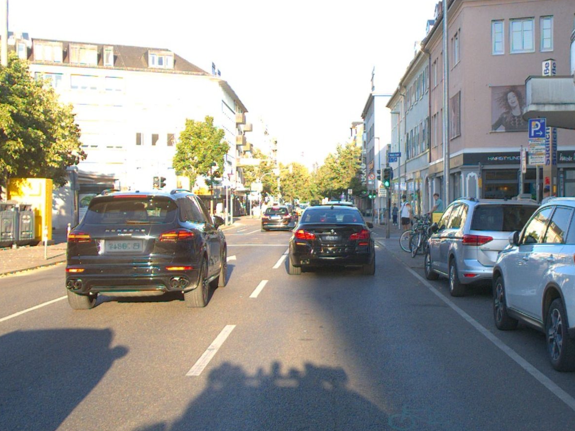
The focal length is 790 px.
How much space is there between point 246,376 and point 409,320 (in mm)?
3993

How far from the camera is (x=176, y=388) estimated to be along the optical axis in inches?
266

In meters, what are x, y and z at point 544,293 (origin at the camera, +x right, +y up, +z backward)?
(2.63, -0.76, -7.93)

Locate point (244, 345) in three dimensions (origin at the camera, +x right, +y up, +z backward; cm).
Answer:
(-46, -134, -863)

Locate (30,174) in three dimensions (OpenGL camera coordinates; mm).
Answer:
(-10101, 1567, -32257)

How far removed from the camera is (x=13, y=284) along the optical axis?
17002mm

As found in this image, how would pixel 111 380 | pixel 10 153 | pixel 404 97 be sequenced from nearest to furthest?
pixel 111 380 → pixel 10 153 → pixel 404 97

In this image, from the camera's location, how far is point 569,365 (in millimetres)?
7233

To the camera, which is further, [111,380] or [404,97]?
[404,97]

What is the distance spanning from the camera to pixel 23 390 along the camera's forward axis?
6.69m

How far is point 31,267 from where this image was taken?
21612mm

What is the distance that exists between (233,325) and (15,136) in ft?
68.6

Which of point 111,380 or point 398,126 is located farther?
point 398,126

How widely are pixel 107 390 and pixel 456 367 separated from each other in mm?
3212

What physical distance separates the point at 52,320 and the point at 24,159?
21.6m

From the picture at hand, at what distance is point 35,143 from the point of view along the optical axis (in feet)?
104

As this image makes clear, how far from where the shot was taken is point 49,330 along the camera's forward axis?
999cm

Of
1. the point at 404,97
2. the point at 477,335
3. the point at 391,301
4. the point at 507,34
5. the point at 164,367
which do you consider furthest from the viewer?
the point at 404,97

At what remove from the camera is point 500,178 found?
4264cm

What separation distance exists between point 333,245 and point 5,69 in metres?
18.2

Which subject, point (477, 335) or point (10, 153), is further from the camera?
point (10, 153)

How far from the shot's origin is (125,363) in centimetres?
782

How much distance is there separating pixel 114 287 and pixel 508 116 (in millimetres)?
29533
